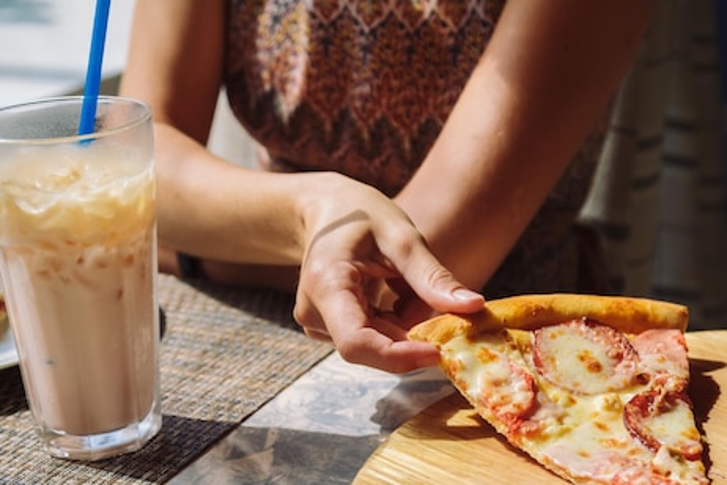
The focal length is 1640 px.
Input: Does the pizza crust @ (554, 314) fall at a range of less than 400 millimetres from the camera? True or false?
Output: False
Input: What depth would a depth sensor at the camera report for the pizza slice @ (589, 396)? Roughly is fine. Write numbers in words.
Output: Six hundred eighty-four millimetres
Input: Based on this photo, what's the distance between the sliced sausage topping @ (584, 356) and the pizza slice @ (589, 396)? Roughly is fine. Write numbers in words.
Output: Twenty-three millimetres
